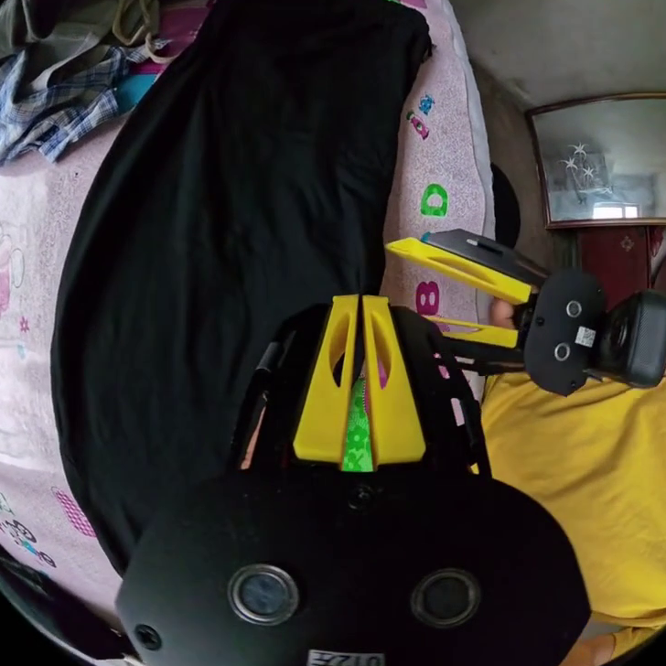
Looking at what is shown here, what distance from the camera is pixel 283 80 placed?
8.13 inches

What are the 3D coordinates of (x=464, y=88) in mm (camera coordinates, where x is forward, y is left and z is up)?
(313, -255, 474)

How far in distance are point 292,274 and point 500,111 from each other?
266.3 cm

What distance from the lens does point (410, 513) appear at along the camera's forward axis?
4.7 centimetres

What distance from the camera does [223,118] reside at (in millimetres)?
203

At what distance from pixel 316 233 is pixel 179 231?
5.62 inches

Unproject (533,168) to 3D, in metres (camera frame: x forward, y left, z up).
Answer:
(1.643, -1.911, 1.510)

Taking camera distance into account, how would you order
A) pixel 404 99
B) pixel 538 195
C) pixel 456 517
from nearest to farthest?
pixel 456 517 < pixel 404 99 < pixel 538 195

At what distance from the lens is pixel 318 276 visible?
0.265 metres

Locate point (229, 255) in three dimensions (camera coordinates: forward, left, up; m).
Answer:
(0.243, 0.107, 0.076)

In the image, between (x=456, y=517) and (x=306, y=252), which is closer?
(x=456, y=517)

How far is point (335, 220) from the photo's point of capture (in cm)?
26.5

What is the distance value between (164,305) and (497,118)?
8.625 feet

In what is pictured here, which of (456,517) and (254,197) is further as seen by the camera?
(254,197)

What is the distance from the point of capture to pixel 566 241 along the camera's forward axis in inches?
75.53

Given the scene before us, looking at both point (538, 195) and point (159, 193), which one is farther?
point (538, 195)

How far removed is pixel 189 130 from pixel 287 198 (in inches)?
5.36

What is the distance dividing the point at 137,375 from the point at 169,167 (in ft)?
0.715

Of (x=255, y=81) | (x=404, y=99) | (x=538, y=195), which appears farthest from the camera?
(x=538, y=195)

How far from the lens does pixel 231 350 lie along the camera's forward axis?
26.1cm

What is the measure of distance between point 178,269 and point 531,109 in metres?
3.586

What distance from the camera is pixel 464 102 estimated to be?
1.046 feet

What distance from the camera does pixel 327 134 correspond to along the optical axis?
0.243 meters
